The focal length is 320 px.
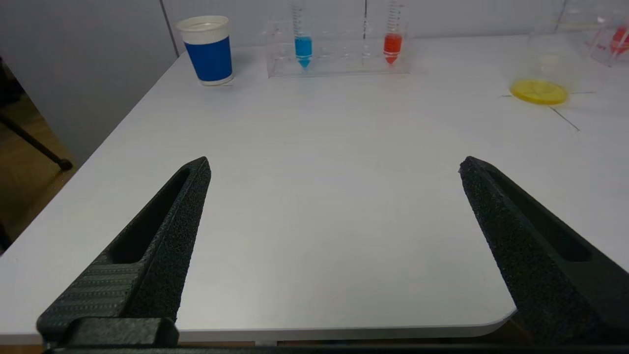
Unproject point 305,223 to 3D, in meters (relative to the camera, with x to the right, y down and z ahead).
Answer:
(-0.005, 0.045, 0.292)

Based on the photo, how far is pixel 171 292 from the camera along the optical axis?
85 mm

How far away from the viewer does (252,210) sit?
12.13 inches

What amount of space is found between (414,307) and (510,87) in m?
0.407

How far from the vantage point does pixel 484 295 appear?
0.231 meters

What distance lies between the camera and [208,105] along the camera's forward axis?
480mm

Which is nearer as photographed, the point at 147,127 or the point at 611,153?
the point at 611,153

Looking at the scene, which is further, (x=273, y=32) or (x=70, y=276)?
(x=273, y=32)

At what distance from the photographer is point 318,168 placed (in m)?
0.352

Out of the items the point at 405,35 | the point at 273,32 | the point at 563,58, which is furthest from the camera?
the point at 273,32

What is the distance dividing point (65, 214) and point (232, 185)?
0.554 feet

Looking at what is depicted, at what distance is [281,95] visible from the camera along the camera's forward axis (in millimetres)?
493

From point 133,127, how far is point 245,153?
18.5 cm

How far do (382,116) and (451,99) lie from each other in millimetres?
113

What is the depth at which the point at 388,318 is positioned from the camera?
8.76 inches

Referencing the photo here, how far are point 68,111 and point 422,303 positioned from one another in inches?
39.08

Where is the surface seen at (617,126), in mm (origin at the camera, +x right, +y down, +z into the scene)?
(374, -59, 383)

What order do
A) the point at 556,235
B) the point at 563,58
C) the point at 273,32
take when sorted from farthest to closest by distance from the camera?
the point at 273,32 → the point at 563,58 → the point at 556,235

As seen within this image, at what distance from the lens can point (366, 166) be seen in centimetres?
35.0

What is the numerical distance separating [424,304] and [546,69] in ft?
1.272

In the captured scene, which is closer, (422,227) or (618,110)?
(422,227)

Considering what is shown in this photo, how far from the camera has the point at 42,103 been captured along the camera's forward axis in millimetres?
828

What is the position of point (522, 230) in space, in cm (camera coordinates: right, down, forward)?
(5.5, 1.5, 8.3)
